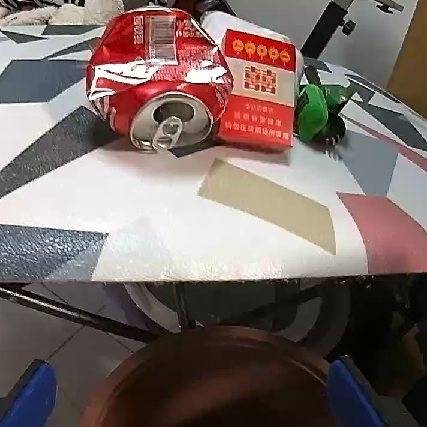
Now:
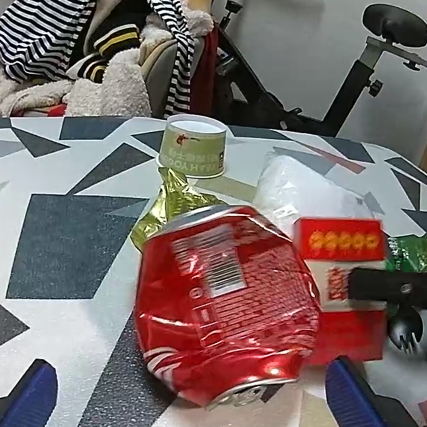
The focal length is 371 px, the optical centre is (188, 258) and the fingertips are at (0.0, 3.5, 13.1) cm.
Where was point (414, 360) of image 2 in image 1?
[332, 160]
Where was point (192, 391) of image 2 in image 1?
[119, 116]
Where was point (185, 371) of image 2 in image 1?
[117, 97]
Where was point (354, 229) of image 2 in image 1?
[270, 45]
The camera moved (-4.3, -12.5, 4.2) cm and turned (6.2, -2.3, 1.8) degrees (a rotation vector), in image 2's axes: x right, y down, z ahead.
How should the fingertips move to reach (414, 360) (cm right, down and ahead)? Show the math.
Same point in image 1: (332, 160)
Lens distortion: too large to triangulate
Depth by eye: about 23.6 cm
Right of the camera: about 17.2 cm
Down from the camera: about 7.8 cm
Offset = (right, down, depth) - fingertips = (17.2, 7.8, 23.6) - (0.0, 3.5, 13.1) = (17.2, 4.3, 10.5) cm
Would closing now pinch that exact spot? no
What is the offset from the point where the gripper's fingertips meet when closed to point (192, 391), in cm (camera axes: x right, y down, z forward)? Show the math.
Same point in image 1: (119, 116)
Lens distortion: significant, but it mostly cancels in the depth
Corrected for the turn = (119, 116) rotated by (-6.2, 2.3, -1.8) degrees = (133, 163)
Disparity in y = 163 - 391 = -228 px
Pixels from centre = 163 - 258 = -95 px
Depth = (focal length * move down - pixels from centre * move ahead) / disparity = (371 * (-12.5) - (-95) * 4.2) / (-228) = (-4637.5 - (-399)) / (-228) = -4238.5 / (-228) = 18.6 cm
Right of the camera: about 0.2 cm
Down from the camera: about 7.0 cm
Offset = (right, down, depth) - fingertips = (0.2, 7.0, 18.6) - (0.0, 3.5, 13.1) = (0.2, 3.5, 5.5) cm
Would closing now pinch that exact spot? no
